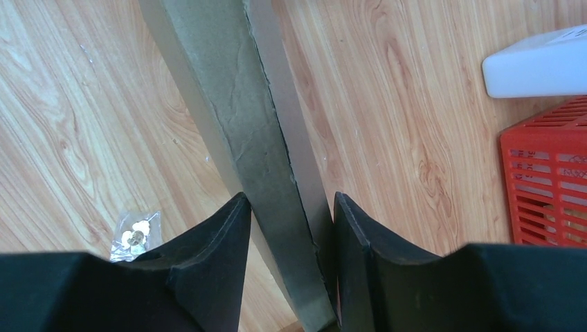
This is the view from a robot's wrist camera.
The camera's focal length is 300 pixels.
line length the surface at 482,167 to the surface at 324,254 (m)	0.301
depth reading for the surface at 324,254 (m)	0.133
depth at the surface at 250,122 (m)	0.110
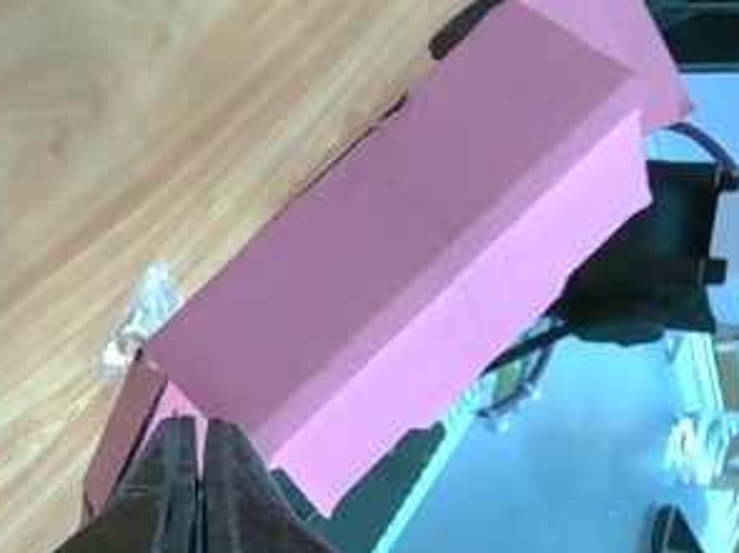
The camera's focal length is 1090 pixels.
line length the surface at 509,116 to the surface at 384,314 (m)	0.036
depth reading for the surface at 384,314 (m)	0.155
depth at the surface at 261,516 (m)	0.105
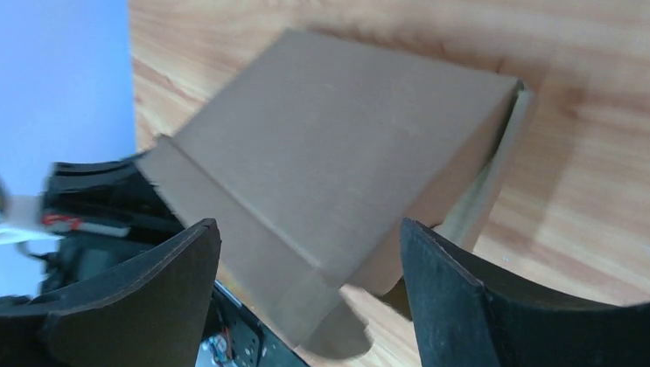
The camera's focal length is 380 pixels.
line length the surface at 225,2 to the surface at 641,169 (m)	0.366
depth reading for the surface at 225,2 (m)	0.377
depth at the surface at 327,268 (m)	0.166
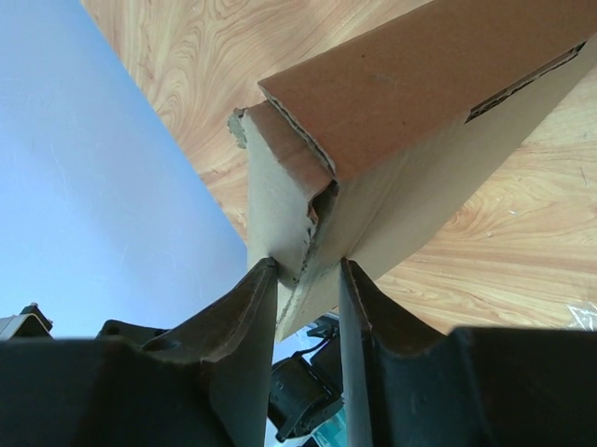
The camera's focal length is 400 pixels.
line length the surface at 213,345 to the surface at 105,124 (m)	0.735
depth reading for the surface at 213,345 (m)	0.073
depth at the surface at 257,176 (m)	0.111
